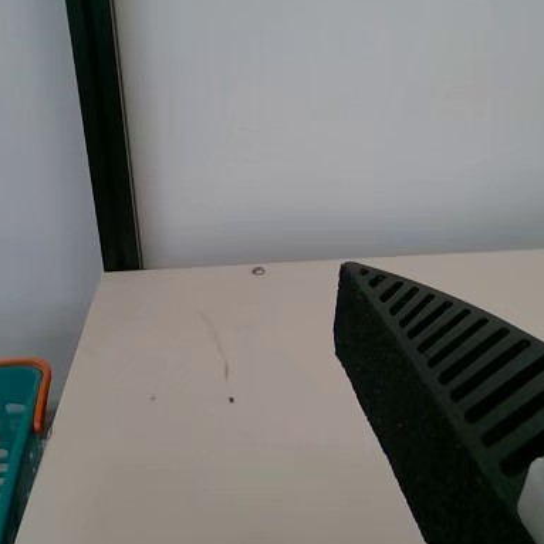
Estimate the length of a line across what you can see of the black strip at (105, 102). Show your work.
True size ≈ 3.8 cm
Edge pixels: (81, 106), (121, 101)
Apparent size = √((121 − 81)² + (106 − 101)²) = 40 px
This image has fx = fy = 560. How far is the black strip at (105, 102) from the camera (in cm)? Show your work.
Depth = focal length × true size / apparent size = 560 × 3.8 / 40 = 53.2 cm
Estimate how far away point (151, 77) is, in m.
0.56
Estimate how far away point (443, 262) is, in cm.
58.4
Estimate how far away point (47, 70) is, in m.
0.55
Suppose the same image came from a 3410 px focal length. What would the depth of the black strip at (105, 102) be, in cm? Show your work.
Depth = focal length × true size / apparent size = 3410 × 3.8 / 40 = 323.9 cm
